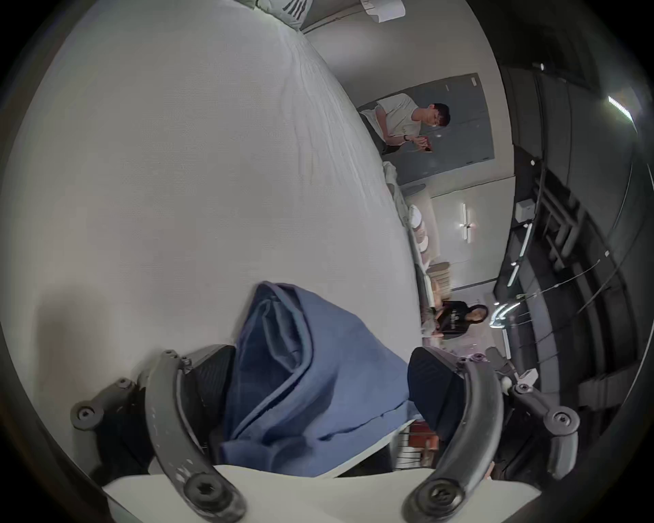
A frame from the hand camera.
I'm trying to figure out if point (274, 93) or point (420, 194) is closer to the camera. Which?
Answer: Point (274, 93)
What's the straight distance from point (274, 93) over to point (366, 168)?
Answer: 403 millimeters
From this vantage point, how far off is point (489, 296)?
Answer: 4635 millimeters
